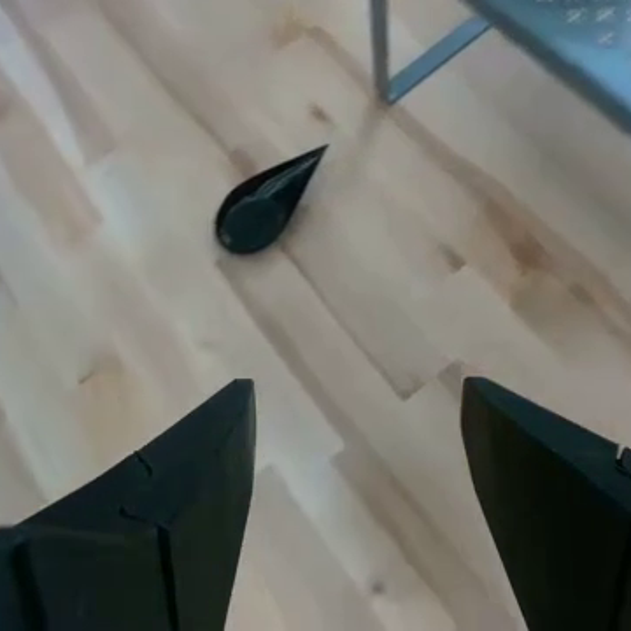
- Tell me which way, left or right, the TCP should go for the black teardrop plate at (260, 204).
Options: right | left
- left
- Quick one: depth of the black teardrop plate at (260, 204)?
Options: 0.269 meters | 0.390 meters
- 0.390 meters
